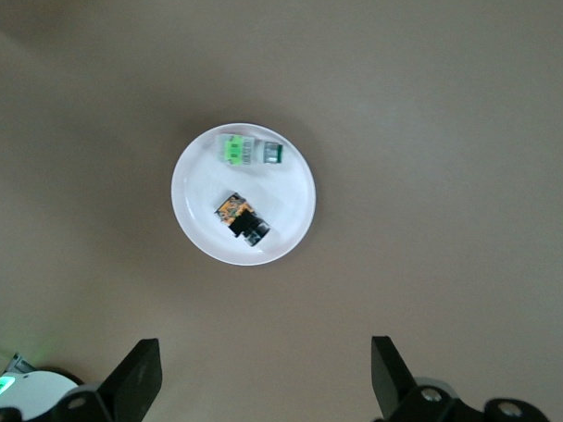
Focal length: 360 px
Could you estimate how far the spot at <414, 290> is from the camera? Estimated at 476 mm.
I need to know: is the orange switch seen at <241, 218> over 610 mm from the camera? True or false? False.
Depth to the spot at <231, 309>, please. That's 514 mm.
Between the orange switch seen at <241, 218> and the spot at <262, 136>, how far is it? roughly 104 mm
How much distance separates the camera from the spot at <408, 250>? It's roughly 464 mm from the lens.
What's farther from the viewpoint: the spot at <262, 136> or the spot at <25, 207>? It would be the spot at <25, 207>.
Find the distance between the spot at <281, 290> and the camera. The camera is 498 mm from the spot at <281, 290>.
